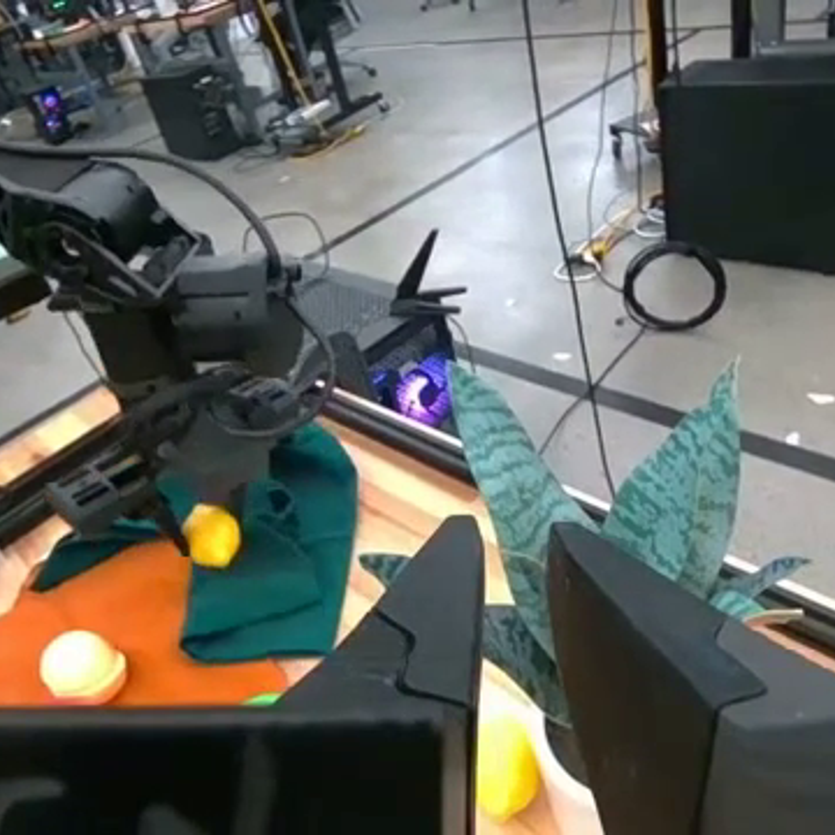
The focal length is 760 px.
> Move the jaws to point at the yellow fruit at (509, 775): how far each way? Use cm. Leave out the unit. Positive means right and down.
(+3.2, +25.6)
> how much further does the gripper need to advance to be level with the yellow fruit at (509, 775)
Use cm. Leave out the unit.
21.0
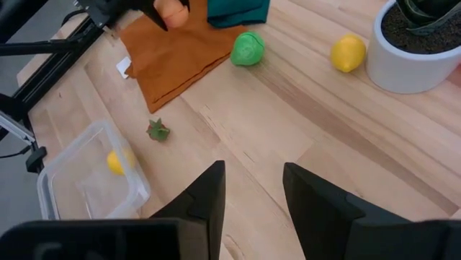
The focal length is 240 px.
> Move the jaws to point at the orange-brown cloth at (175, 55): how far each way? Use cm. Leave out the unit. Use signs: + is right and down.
(-11.7, -3.6)
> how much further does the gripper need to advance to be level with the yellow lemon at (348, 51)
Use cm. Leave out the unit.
22.5
